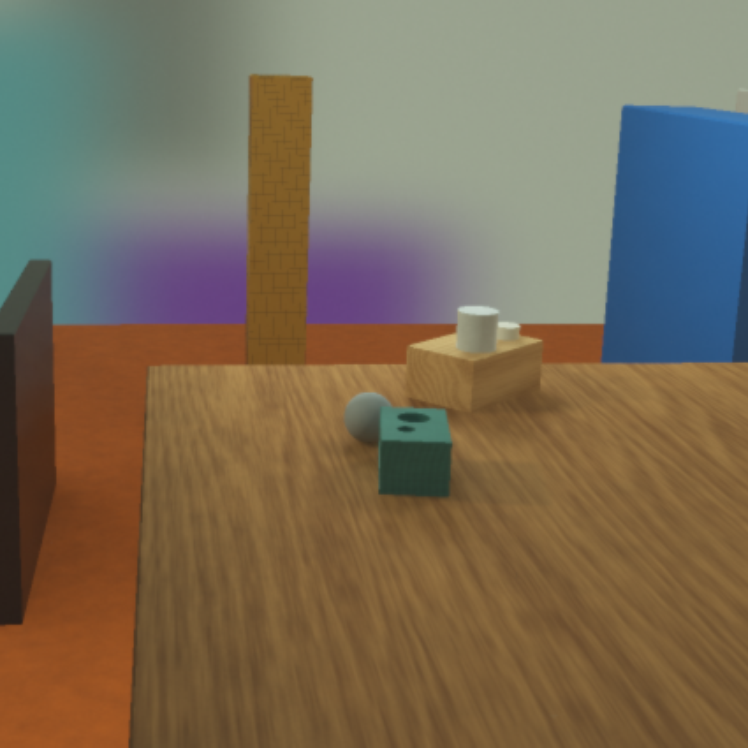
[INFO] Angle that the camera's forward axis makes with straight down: 75 degrees
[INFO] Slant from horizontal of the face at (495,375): 90 degrees
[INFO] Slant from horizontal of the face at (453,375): 90 degrees
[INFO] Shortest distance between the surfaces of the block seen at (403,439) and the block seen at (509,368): 5.3 in
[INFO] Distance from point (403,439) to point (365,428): 4.2 in
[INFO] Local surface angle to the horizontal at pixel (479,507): 0 degrees
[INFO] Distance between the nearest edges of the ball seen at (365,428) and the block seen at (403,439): 0.7 in
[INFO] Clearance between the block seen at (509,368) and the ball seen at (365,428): 4.4 in
